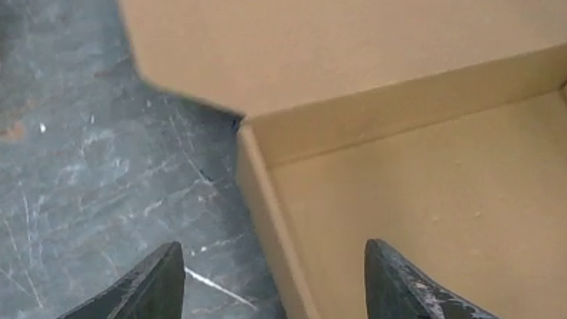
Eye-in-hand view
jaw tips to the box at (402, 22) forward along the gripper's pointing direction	22.6cm
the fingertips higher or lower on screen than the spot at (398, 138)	lower
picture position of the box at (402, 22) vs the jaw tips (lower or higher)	higher
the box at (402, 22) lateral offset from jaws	8.5cm to the right
